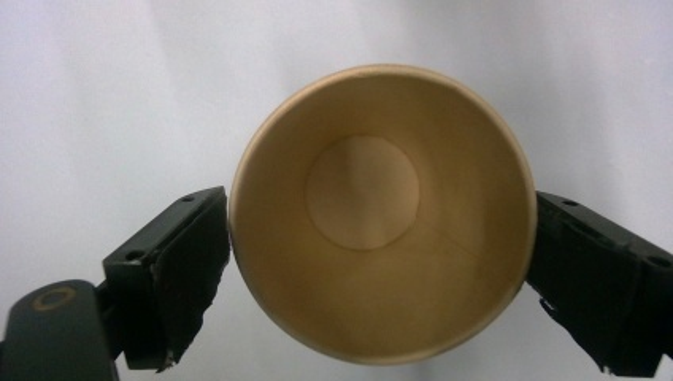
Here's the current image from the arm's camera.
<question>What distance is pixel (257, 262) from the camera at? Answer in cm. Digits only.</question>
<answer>8.0</answer>
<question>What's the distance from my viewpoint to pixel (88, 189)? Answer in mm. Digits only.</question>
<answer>167</answer>
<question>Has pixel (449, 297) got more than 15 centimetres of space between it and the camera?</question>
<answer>no</answer>
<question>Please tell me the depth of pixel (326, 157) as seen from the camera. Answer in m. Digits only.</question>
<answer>0.160</answer>
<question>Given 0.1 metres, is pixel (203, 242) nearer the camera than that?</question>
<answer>yes</answer>
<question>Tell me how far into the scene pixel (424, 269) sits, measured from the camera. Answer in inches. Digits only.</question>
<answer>4.2</answer>
